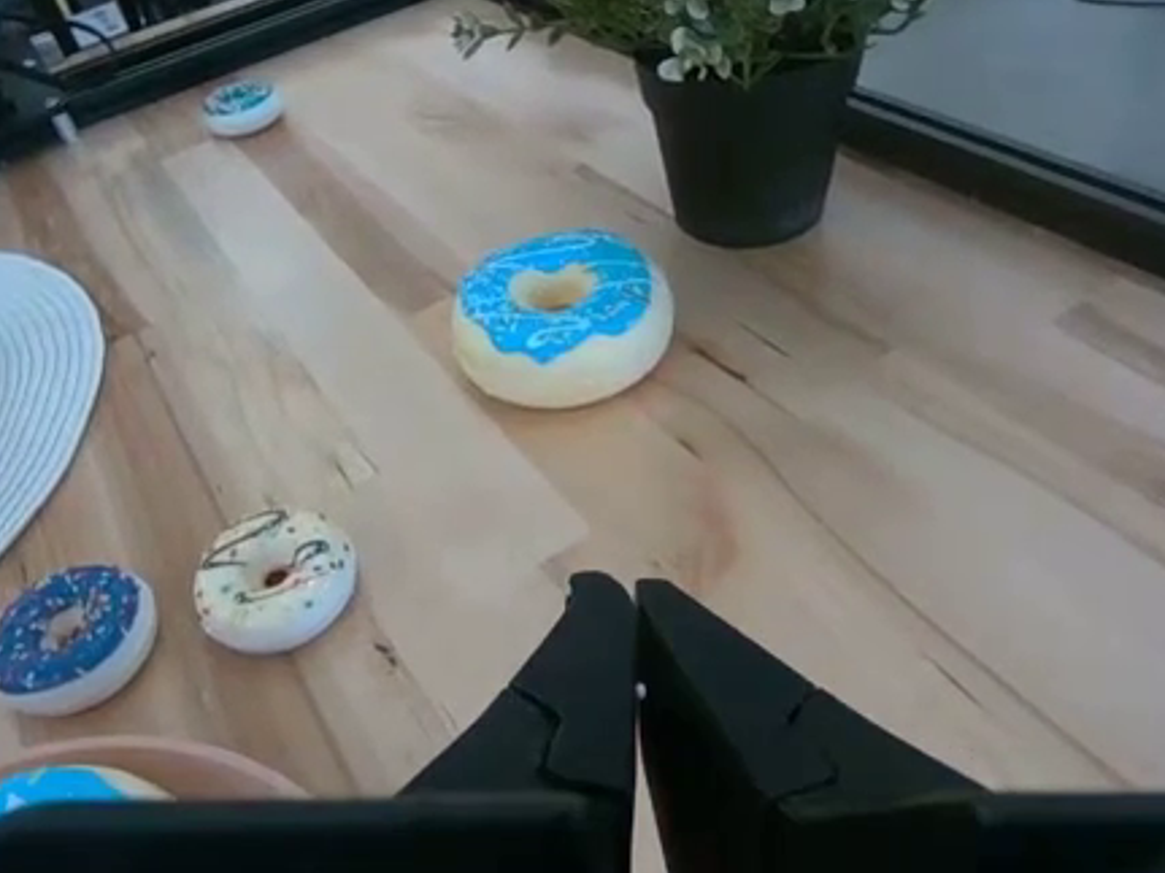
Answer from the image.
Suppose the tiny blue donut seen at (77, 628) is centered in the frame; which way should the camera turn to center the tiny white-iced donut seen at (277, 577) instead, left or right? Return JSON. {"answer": "right"}
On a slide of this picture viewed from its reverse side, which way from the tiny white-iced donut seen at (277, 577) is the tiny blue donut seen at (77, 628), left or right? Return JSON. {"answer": "right"}
